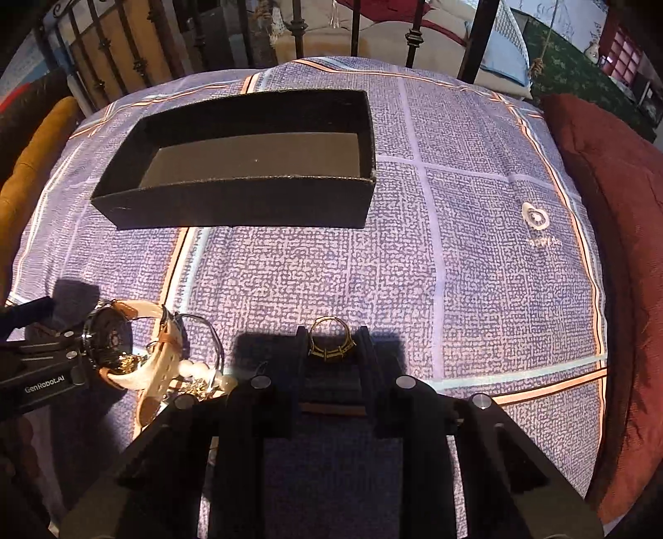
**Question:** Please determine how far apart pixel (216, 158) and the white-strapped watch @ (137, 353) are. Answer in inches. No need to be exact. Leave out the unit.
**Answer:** 6

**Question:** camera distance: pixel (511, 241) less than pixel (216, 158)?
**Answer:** Yes.

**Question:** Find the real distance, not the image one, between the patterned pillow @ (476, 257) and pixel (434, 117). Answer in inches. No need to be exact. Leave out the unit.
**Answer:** 6

